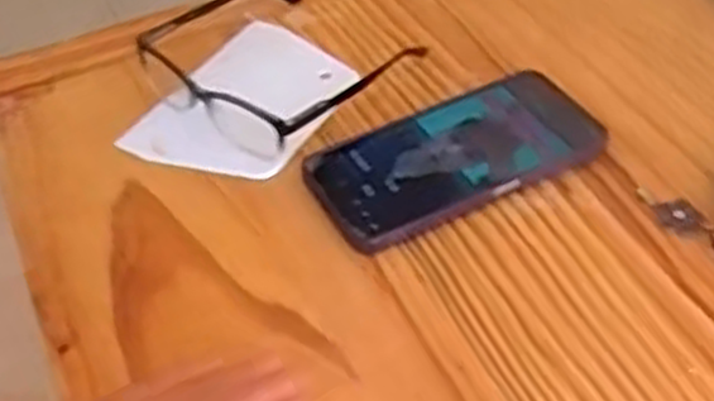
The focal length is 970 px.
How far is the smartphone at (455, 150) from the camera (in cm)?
55.1
